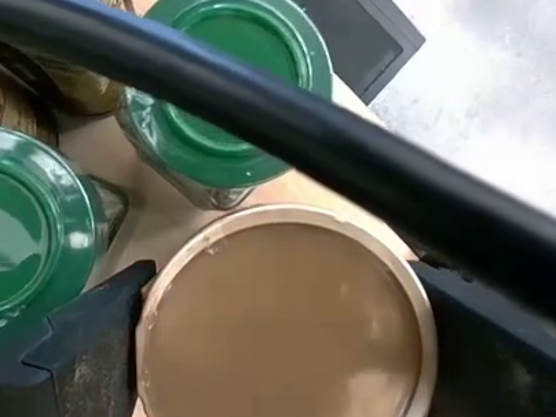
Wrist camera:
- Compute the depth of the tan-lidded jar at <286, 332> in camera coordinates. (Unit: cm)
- about 8.8 cm
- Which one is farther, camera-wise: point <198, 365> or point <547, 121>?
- point <547, 121>
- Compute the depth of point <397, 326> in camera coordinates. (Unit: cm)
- about 9.0 cm
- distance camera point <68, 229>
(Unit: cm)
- about 8.3 cm
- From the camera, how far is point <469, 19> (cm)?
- about 123.4 cm
